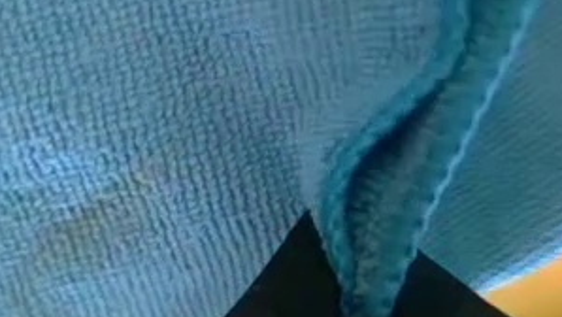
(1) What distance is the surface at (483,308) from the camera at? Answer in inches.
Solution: 2.8
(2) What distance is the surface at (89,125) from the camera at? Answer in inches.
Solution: 5.0
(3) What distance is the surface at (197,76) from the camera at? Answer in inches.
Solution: 4.9
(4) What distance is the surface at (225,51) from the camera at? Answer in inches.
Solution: 4.8
